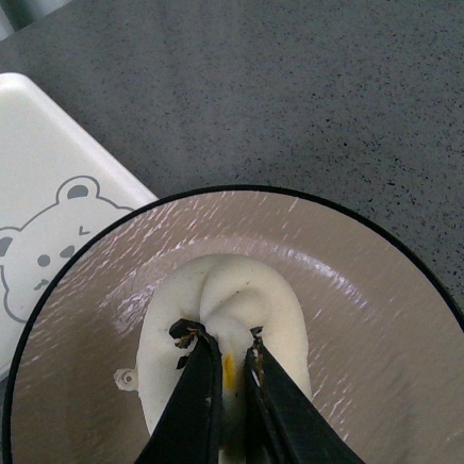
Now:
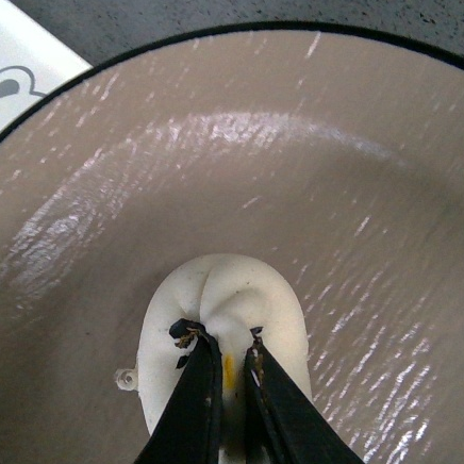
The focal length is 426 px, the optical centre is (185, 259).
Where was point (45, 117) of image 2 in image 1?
[125, 229]
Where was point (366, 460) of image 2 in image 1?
hidden
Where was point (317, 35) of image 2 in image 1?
[296, 199]
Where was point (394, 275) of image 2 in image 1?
[335, 344]
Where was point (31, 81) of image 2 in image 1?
[97, 188]
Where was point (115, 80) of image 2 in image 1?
[172, 210]
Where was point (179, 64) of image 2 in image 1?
[212, 205]
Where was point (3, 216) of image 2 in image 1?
[95, 289]
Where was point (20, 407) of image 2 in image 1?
[99, 413]
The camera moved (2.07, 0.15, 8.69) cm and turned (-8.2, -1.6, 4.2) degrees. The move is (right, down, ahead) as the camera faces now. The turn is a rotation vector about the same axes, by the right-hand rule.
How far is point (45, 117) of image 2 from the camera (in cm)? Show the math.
Same point in image 1: (125, 229)
Lens distortion: small
With the camera's turn undone = (125, 229) rotated by (8.2, 1.6, -4.2) degrees = (132, 171)
Disparity in x = 132 - 45 = 87 px
Pixels from centre = 132 - 185 = -53 px
Depth = (focal length × move right - pixels from centre × move ahead) / disparity = (426 × 2.07 - (-53) × 8.69) / 87 = (881.82 - (-460.57)) / 87 = 1342.39 / 87 = 15.4 cm
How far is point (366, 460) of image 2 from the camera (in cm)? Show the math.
Same point in image 1: hidden, so can't triangulate
Estimated depth ≈ 11.3 cm
